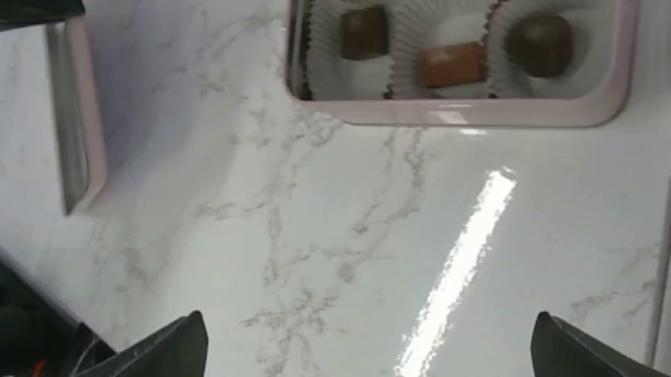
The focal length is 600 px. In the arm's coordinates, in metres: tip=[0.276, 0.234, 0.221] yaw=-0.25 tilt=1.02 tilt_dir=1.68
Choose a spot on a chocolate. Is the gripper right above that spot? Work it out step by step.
Chocolate: at (365, 41)
Where the gripper would land: (549, 305)
Error right in the image: about -0.096 m
Error up in the image: about 0.155 m
Image right, in the arm's axes = (cos(yaw), sin(yaw)) = (cos(-0.25), sin(-0.25)) = (0.969, -0.247)
Image up, in the arm's axes = (-sin(yaw), cos(yaw)) = (0.247, 0.969)
Move = error right * image right + error up * image up = -0.096 * (0.969, -0.247) + 0.155 * (0.247, 0.969) = (-0.055, 0.174) m
Target = tip + move = (0.276, 0.234) + (-0.055, 0.174) = (0.221, 0.408) m
Length of the move = sqrt((-0.055)^2 + 0.174^2) = 0.182 m
Lined up (within 0.02 m)? 0.182 >= 0.02, so no
